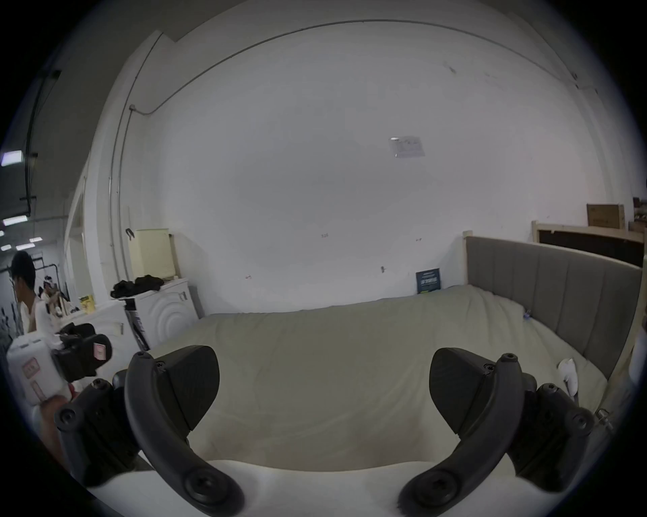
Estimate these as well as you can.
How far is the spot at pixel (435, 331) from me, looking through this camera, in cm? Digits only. 66.6
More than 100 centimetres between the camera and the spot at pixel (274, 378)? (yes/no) no
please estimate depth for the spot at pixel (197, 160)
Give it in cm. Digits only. 137.7
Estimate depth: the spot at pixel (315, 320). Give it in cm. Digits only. 105.7
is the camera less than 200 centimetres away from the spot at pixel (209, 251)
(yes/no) yes
